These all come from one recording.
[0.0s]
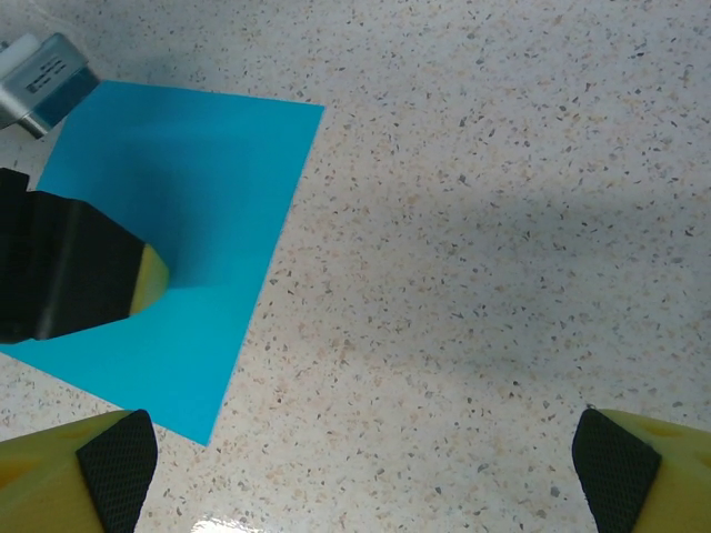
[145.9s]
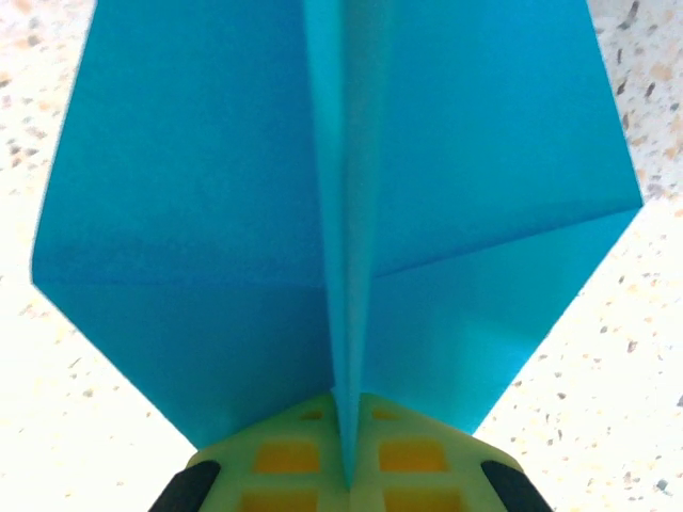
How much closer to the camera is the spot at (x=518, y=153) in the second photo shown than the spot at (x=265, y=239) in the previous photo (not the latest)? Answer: 15.6 cm.
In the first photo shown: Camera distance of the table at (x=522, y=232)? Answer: 20.2 cm.
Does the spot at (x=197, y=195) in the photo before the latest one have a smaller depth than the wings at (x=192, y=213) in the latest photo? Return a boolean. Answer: False
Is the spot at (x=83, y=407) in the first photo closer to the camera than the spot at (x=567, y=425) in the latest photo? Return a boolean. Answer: False
